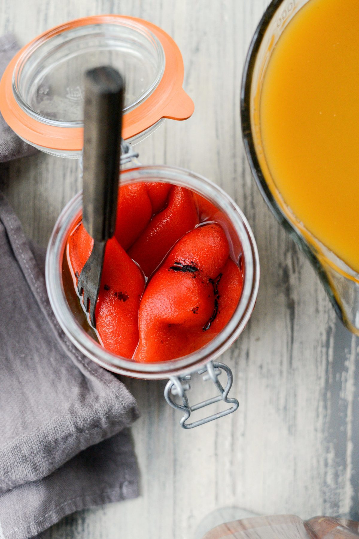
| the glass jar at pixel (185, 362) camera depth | 13 inches |
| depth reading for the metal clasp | 13 inches |
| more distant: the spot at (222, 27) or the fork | The spot at (222, 27) |
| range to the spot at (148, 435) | 16 inches |
